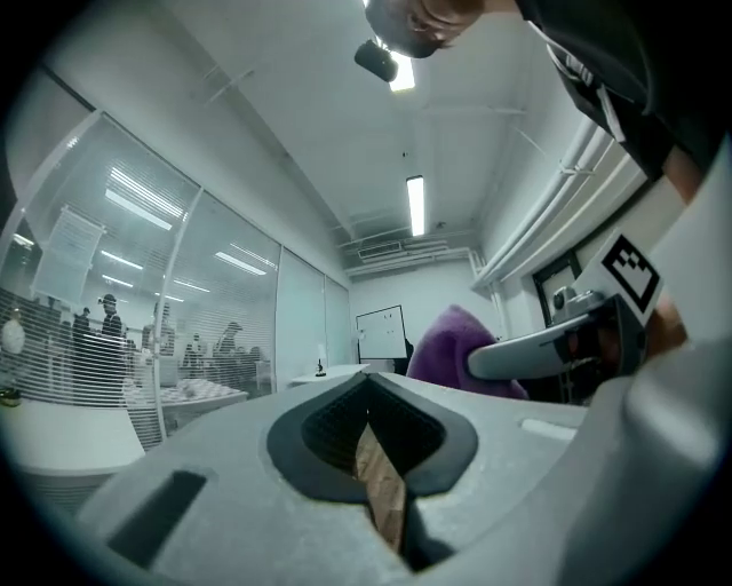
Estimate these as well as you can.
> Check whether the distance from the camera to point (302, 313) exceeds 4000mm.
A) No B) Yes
A
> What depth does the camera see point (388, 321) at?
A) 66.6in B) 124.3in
B
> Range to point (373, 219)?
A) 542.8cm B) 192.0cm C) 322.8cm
C
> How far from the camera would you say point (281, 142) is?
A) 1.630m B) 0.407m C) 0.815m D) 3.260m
A
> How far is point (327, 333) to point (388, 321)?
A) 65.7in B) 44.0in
B
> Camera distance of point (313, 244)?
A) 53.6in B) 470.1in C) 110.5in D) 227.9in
C
